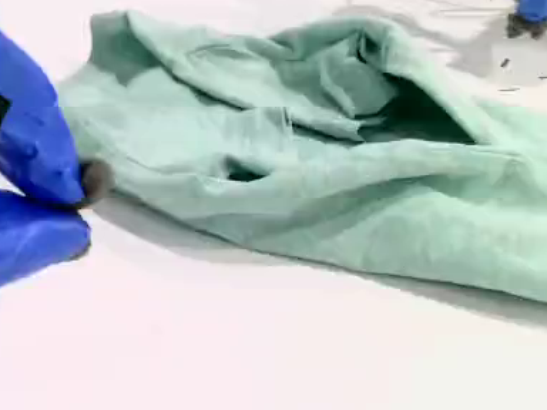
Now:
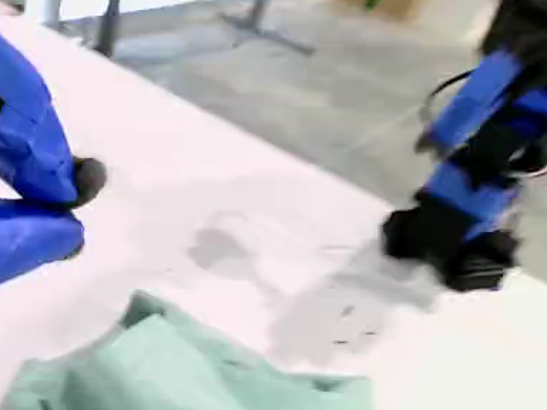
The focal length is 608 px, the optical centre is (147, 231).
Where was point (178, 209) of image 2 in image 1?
[247, 84]
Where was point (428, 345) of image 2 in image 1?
out of view
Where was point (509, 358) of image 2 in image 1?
out of view
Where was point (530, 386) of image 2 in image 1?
out of view
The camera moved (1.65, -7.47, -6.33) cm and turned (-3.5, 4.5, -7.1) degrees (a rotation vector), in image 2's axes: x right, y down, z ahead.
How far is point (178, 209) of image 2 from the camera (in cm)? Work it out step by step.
In image 1: (247, 84)
Lens distortion: too large to triangulate
Estimated depth ≈ 34.9 cm
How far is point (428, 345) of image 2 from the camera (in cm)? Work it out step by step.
In image 1: out of view, so can't triangulate
Estimated depth ≈ 29.1 cm
